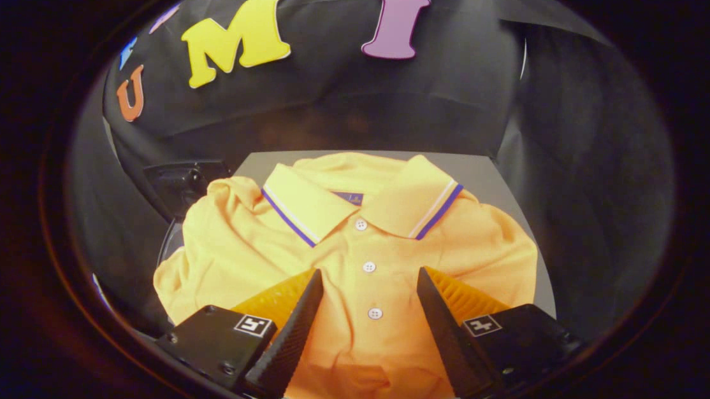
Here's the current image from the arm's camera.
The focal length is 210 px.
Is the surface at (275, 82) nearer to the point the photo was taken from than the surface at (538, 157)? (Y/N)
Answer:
N
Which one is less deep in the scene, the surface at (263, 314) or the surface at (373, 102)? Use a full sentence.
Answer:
Of the surface at (263, 314) and the surface at (373, 102), the camera is closer to the surface at (263, 314).
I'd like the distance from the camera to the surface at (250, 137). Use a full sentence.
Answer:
The depth of the surface at (250, 137) is 59.5 centimetres.
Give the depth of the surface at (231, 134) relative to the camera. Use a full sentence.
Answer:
Measured from the camera, the surface at (231, 134) is 57.4 centimetres away.
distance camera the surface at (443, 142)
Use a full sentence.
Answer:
The surface at (443, 142) has a depth from the camera of 56.7 centimetres.
